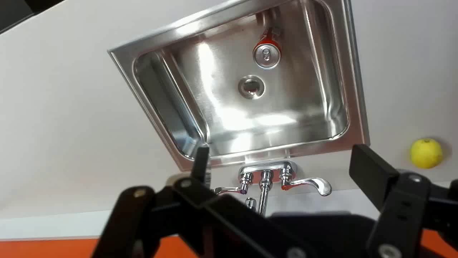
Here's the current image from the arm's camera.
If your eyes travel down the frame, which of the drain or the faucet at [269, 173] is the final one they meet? the faucet
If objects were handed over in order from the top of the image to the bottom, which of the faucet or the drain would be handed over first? the drain
